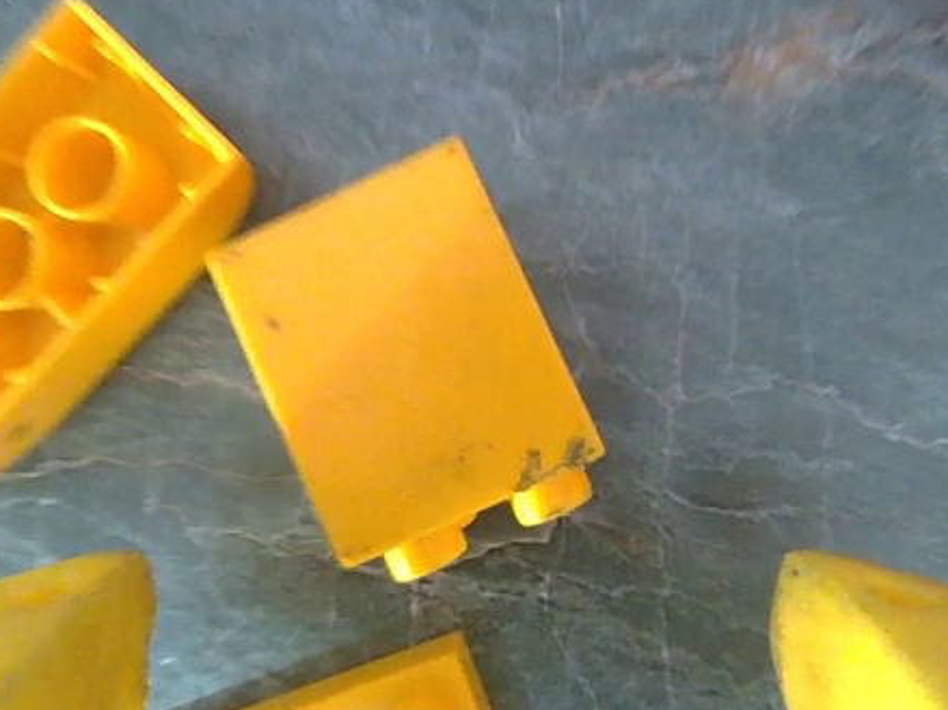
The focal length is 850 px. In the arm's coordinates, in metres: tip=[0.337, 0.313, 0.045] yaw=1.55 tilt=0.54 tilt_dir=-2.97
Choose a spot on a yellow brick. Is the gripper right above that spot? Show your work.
Yellow brick: pixel (411, 348)
Where the gripper would land: (487, 535)
Gap right in the picture ~ -0.006 m
Gap up in the picture ~ 0.027 m
Picture right, in the arm's axes = (cos(yaw), sin(yaw)) = (cos(1.55), sin(1.55)) = (0.021, 1.000)
Picture up, in the arm's axes = (-sin(yaw), cos(yaw)) = (-1.000, 0.021)
Move = gap right * picture right + gap up * picture up = -0.006 * (0.021, 1.000) + 0.027 * (-1.000, 0.021) = (-0.027, -0.005) m
Target = tip + move = (0.337, 0.313) + (-0.027, -0.005) = (0.310, 0.308) m
Length of the move = sqrt((-0.027)**2 + (-0.005)**2) = 0.027 m
Lined up (within 0.02 m)? 0.027 >= 0.02, so no
